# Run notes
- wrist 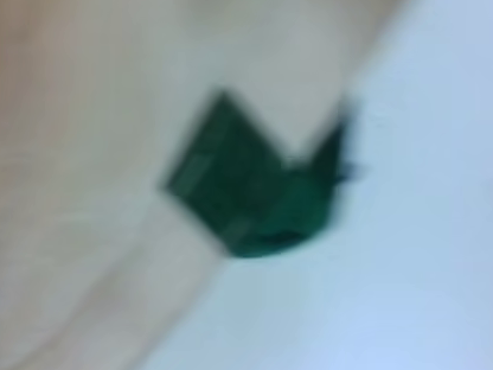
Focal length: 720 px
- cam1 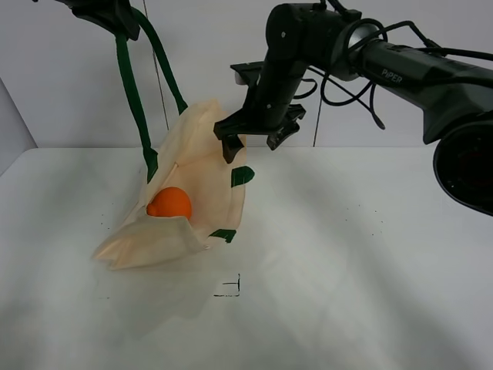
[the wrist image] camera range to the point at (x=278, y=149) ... 28.3 cm
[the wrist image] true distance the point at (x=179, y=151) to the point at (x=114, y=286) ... 5.9 cm
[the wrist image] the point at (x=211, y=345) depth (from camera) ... 29.0 cm
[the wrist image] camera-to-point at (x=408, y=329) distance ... 28.7 cm
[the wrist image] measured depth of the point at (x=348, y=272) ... 28.6 cm
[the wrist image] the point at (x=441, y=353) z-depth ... 28.7 cm
